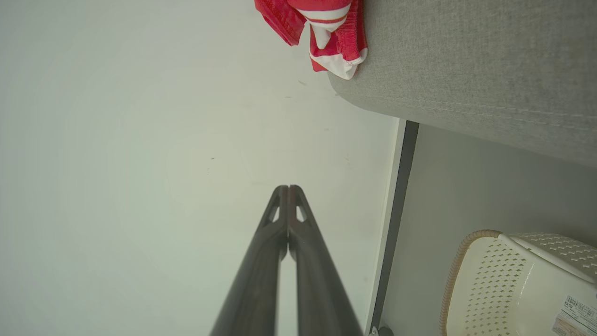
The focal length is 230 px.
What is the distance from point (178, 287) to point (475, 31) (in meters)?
0.96

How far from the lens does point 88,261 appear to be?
2.212ft

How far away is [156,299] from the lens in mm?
765

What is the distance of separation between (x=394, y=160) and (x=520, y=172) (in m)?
0.31

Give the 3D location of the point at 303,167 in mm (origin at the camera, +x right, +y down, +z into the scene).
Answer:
(13, -1, 673)

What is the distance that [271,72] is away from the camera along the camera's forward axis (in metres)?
0.57

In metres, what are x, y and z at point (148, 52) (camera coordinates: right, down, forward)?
(-0.339, -0.261, 0.522)

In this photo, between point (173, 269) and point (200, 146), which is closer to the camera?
point (200, 146)

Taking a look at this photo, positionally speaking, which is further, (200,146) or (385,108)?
(200,146)

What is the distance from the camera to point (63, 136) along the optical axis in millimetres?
545

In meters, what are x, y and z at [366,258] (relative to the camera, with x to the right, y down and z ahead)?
(0.256, 0.342, 0.831)

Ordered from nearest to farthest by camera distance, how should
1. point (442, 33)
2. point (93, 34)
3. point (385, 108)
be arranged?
point (442, 33) → point (385, 108) → point (93, 34)

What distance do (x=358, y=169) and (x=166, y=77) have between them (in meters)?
0.56

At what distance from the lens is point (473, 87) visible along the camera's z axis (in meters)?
0.15

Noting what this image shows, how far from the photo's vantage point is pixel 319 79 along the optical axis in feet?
1.95

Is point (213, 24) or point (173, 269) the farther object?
point (173, 269)

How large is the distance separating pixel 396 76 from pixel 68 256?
996mm

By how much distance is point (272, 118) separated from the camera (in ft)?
2.01

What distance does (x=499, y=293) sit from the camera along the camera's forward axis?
0.41 metres

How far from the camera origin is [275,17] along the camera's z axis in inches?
10.05

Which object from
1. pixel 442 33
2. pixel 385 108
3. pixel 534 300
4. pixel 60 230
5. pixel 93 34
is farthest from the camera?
pixel 60 230

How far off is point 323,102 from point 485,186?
423 millimetres

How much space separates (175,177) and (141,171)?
0.09 m
